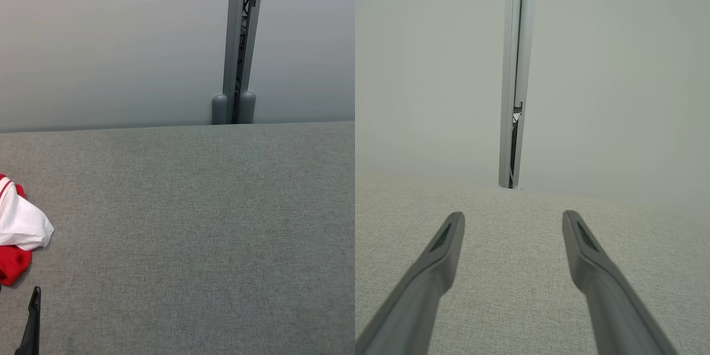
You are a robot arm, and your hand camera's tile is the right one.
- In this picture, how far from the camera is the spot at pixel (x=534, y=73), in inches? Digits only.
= 27.1
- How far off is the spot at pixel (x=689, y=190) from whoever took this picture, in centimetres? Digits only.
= 78.4
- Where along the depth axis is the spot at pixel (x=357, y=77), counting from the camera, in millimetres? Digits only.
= 682
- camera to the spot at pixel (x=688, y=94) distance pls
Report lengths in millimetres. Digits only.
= 687
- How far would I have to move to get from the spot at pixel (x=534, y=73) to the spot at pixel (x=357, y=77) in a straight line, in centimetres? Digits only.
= 51.6
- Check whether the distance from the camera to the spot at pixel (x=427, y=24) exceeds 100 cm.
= no
